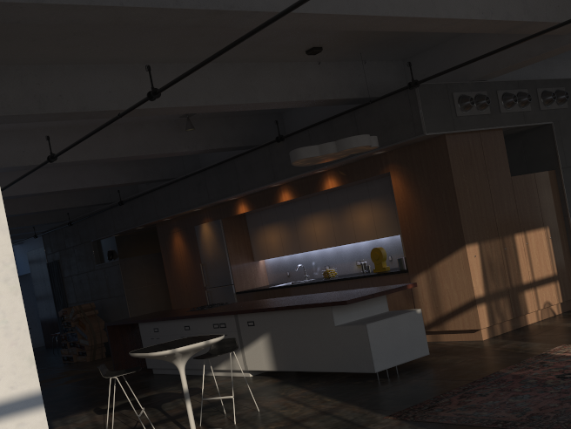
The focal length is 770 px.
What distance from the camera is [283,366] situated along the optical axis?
9.85 meters

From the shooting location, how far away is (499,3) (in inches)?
310

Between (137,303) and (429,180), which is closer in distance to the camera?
(429,180)

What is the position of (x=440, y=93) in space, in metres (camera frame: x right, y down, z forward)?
(1.95, -1.51, 9.95)

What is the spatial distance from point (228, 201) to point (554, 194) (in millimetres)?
5712

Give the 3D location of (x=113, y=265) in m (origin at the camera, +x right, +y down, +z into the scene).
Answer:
(-3.87, 1.15, 17.24)

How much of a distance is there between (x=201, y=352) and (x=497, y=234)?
4.60 m

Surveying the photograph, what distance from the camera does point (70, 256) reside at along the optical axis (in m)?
19.2

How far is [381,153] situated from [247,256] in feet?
15.1

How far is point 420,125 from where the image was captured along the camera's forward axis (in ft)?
31.9

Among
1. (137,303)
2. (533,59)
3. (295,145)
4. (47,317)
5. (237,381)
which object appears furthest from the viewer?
(47,317)

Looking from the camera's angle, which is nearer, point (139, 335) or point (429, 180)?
point (429, 180)

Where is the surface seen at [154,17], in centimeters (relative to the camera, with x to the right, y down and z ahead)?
(-95, -142, 567)

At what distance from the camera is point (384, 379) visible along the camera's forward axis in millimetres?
8576

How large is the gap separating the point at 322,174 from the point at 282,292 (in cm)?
236

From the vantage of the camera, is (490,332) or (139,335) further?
(139,335)

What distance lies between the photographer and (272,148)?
1213cm

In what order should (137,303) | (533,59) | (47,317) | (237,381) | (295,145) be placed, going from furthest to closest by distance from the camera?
(47,317)
(137,303)
(295,145)
(237,381)
(533,59)

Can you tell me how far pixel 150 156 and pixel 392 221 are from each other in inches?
152

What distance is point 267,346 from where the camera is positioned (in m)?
10.1

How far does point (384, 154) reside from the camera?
1095cm

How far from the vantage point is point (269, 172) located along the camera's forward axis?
12.3m

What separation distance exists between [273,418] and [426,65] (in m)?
5.62
